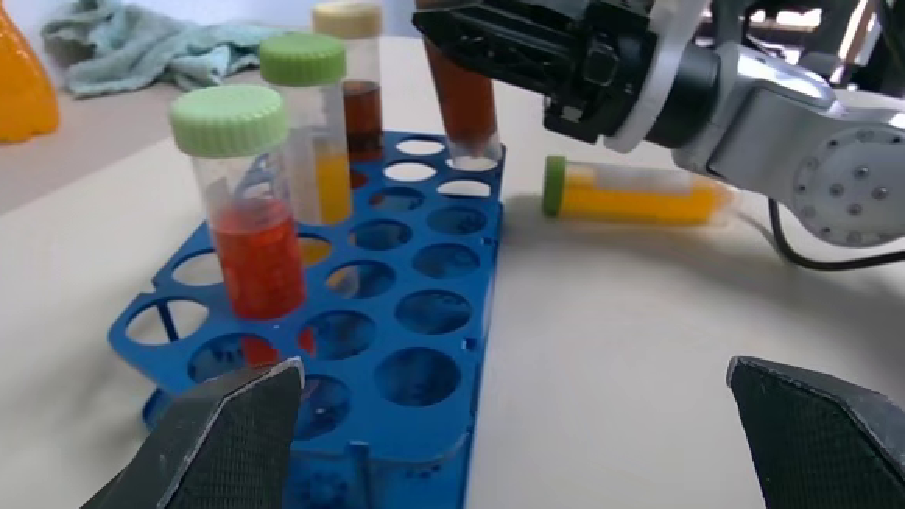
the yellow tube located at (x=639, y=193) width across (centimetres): 3
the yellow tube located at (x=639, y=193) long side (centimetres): 11
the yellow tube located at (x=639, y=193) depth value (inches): 14
